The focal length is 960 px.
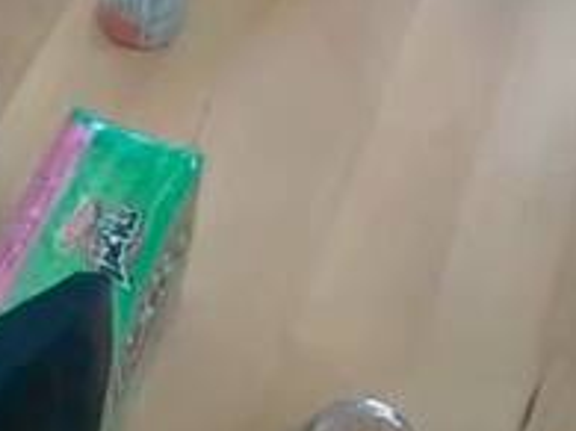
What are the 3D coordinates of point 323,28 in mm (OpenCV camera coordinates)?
(16, -85, 428)

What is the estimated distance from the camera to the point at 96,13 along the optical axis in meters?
0.408

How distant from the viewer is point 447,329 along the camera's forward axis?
389mm

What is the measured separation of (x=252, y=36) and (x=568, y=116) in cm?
14.9

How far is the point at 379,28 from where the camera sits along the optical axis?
43.5 centimetres

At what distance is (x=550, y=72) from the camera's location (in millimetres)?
446

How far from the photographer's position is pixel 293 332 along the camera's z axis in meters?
0.375

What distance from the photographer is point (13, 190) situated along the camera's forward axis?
1.219 ft

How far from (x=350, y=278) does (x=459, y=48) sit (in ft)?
0.417

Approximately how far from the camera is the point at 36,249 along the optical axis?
23.7 centimetres

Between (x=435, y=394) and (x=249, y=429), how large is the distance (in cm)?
7.5

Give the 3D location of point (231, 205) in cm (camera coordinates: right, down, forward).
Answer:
(-2.3, -0.5, 38.9)

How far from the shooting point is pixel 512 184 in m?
0.419

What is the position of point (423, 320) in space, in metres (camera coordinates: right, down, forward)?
(0.054, 0.041, 0.388)

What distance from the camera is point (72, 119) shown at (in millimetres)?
256

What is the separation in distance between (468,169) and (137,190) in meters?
0.206
